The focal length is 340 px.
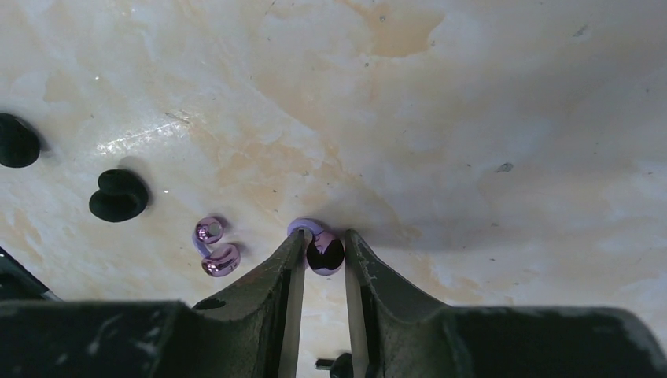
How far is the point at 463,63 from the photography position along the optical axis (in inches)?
3.91

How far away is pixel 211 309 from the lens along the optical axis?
66 mm

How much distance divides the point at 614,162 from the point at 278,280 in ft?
0.36

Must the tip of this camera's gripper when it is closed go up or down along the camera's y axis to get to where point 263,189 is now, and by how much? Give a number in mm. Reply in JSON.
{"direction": "up", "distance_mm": 21}

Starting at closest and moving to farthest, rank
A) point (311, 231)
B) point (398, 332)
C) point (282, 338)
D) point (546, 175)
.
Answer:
1. point (398, 332)
2. point (282, 338)
3. point (546, 175)
4. point (311, 231)

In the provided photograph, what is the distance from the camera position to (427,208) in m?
0.13

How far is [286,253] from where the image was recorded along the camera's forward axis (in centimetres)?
11.3

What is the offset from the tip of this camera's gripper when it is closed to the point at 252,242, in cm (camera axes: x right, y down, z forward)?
(-3.6, 0.5, 1.8)

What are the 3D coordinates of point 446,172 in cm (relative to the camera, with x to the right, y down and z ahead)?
(4.0, -0.7, 12.2)

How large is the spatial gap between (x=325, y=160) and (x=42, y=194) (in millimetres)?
161

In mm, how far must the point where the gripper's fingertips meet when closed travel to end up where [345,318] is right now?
65

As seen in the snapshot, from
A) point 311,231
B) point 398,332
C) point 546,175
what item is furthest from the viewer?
point 311,231

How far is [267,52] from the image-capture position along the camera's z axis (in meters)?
0.11

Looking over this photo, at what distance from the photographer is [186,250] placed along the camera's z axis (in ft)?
0.60

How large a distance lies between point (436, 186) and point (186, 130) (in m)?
0.10

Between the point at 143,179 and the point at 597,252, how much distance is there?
0.634 feet

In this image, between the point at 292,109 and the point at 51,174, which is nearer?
the point at 292,109

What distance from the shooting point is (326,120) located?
119 mm

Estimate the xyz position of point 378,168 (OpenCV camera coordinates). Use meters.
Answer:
(0.017, -0.008, 0.127)

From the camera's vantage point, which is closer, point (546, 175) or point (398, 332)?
point (398, 332)

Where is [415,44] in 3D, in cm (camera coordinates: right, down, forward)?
(2.4, -4.3, 9.9)

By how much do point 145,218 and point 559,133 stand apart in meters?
0.18

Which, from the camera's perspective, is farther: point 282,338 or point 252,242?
point 252,242

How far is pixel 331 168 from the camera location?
0.13 metres

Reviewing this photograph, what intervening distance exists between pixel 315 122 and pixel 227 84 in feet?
0.11

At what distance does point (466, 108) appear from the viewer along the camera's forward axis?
0.350ft

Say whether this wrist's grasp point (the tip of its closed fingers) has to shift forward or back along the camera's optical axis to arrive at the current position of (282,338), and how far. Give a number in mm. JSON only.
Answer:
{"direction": "back", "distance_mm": 59}
